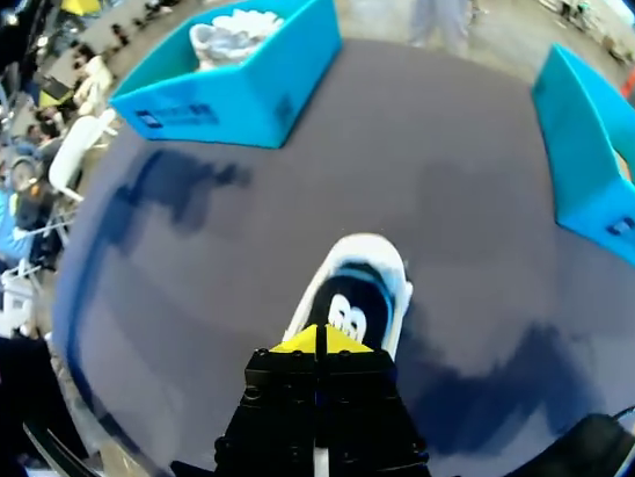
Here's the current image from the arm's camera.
1. Compare the depth of the spot at pixel x=196, y=298 and the spot at pixel x=137, y=231; which is closer to the camera?
A: the spot at pixel x=137, y=231
B: the spot at pixel x=196, y=298
B
2. Find the depth of the spot at pixel x=141, y=93.
A: 625 millimetres
B: 394 millimetres
C: 248 millimetres
C
3. I need to know which is nearer the camera, the spot at pixel x=491, y=206 or the spot at pixel x=449, y=411.
A: the spot at pixel x=491, y=206
B: the spot at pixel x=449, y=411
B
4. Estimate the camera's range to the spot at pixel x=431, y=170.
A: 77 millimetres
B: 270 millimetres
C: 144 millimetres
D: 507 millimetres
B
